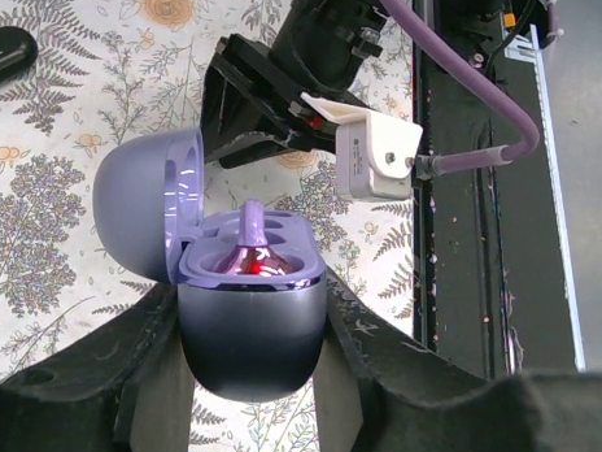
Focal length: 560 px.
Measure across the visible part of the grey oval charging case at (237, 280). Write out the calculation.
Real size ~ 5.4 cm
Endpoints: (138, 138), (306, 378)
Apparent size = sqrt((306 - 138)**2 + (378 - 138)**2) = 293 px
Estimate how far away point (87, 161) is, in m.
0.422
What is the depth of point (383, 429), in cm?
6.1
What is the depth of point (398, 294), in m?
0.432
